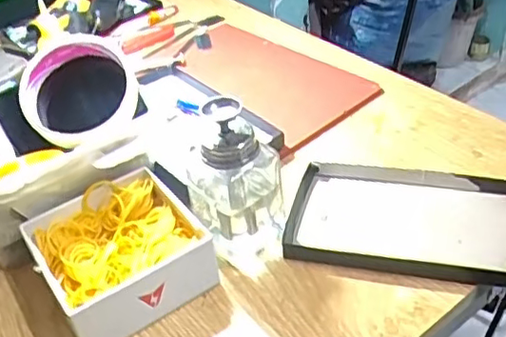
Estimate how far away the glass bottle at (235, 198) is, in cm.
41.0
